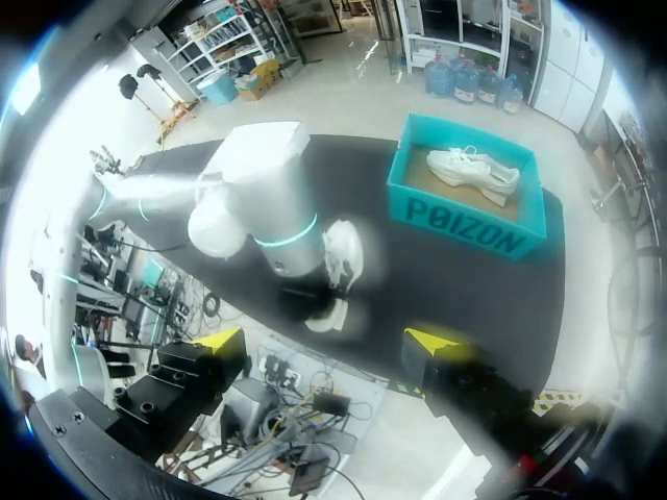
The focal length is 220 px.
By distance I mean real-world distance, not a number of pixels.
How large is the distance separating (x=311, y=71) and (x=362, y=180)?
310.2 centimetres

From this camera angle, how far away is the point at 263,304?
0.613 meters

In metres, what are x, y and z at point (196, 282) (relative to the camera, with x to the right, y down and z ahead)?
(-1.154, 0.265, 1.704)

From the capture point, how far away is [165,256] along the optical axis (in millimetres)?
838

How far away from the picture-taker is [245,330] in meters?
1.422

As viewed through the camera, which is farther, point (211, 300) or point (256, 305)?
point (211, 300)

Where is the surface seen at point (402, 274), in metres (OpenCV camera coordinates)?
(0.192, 0.054, 0.531)

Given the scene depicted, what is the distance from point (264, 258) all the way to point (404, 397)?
3.420ft

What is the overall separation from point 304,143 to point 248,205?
0.633 metres

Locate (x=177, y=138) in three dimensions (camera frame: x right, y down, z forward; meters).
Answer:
(-2.881, -2.229, 3.115)

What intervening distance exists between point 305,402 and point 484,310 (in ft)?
3.478

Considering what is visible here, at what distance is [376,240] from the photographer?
580 mm

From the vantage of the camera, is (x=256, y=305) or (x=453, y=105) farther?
(x=453, y=105)

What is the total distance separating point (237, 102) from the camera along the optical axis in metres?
2.741

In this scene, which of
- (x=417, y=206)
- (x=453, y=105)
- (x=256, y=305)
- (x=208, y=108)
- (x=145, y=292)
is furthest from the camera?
(x=208, y=108)

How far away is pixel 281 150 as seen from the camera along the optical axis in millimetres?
226

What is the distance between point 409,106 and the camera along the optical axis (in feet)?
5.552

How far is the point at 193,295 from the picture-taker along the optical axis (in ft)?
5.482

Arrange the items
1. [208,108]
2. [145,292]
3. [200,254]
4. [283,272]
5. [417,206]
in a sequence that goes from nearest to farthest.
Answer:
[283,272], [417,206], [200,254], [145,292], [208,108]

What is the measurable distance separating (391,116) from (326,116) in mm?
652

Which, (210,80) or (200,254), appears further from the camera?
(210,80)

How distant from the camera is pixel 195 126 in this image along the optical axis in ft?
9.747

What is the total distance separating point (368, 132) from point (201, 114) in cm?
353.1
